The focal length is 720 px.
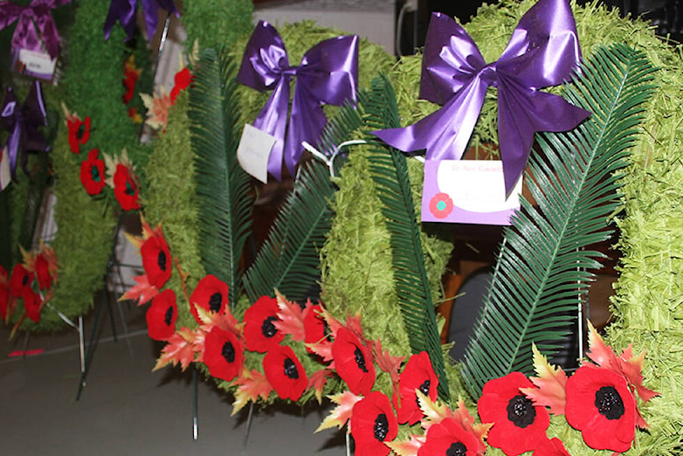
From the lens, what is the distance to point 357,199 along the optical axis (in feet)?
3.90

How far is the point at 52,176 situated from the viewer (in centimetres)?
212

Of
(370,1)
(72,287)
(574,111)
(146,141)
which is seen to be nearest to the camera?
(574,111)

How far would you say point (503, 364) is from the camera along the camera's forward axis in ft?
3.31

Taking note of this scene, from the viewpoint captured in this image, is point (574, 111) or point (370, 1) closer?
point (574, 111)

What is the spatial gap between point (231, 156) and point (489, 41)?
637 millimetres

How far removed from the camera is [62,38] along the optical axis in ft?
6.91

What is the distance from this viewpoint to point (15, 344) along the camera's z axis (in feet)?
7.70

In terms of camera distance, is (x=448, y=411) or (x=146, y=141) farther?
(x=146, y=141)

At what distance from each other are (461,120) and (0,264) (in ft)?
5.54

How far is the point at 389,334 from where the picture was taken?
3.78 feet

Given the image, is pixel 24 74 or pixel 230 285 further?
pixel 24 74

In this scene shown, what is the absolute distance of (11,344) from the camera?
92.4 inches

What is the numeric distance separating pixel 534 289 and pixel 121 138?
1277 millimetres

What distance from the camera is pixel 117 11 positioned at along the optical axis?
1.82 m

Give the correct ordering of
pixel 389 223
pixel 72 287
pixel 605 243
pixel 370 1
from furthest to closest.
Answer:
pixel 370 1, pixel 72 287, pixel 605 243, pixel 389 223

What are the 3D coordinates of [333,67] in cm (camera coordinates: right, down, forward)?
(-2, -30, 134)

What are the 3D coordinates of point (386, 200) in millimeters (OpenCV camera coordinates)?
(71, -44, 1141)

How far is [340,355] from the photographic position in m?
1.17

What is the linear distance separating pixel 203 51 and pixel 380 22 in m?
2.77

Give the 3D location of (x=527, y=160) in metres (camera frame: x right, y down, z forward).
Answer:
(0.24, -0.09, 0.95)

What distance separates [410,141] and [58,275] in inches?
49.0

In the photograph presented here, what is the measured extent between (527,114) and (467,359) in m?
0.36
